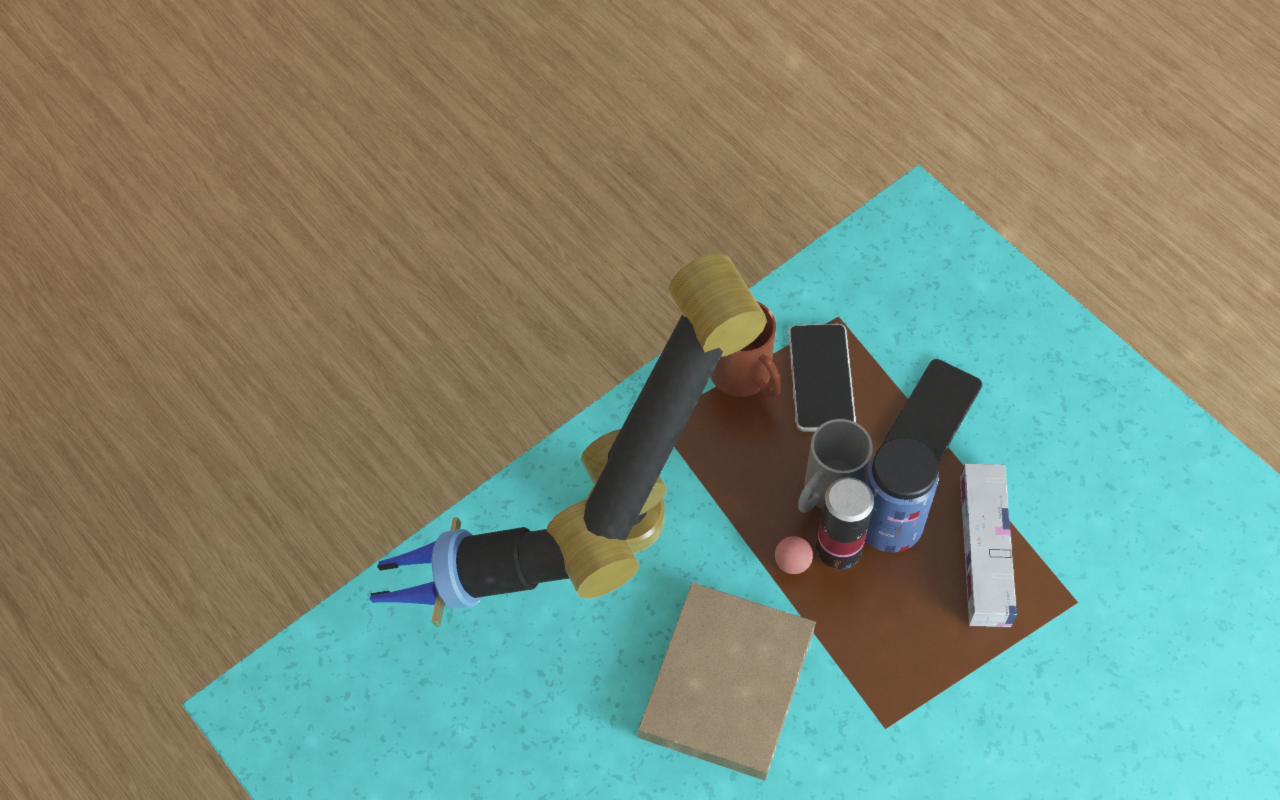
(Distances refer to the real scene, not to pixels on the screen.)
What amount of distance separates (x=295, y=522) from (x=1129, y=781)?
4.463ft

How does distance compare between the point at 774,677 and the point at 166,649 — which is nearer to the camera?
the point at 774,677

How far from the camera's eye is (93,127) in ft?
9.98

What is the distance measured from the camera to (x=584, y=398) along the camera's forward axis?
2.76m

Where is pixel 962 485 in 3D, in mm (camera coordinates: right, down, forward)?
(375, 99, 1988)

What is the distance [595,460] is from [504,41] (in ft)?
4.82

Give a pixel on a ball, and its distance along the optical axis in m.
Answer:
(793, 555), 1.916 m

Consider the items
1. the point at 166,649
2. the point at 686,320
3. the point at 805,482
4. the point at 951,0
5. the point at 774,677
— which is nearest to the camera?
the point at 686,320

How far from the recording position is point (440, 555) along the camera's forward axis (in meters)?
1.75

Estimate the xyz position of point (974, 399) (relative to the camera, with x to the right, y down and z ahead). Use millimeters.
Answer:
(402, -1, 2052)

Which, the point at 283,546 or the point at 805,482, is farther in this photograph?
the point at 283,546

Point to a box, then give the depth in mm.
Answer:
(727,681), 1855 mm

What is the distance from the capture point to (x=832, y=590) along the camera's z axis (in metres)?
1.94

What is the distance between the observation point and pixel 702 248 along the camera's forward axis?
9.516 ft

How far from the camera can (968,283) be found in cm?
214.3

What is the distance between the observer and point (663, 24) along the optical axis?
3.15 meters

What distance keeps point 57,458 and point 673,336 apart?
4.665ft

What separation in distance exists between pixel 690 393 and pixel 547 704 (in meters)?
0.42

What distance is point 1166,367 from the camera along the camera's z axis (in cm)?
277.6
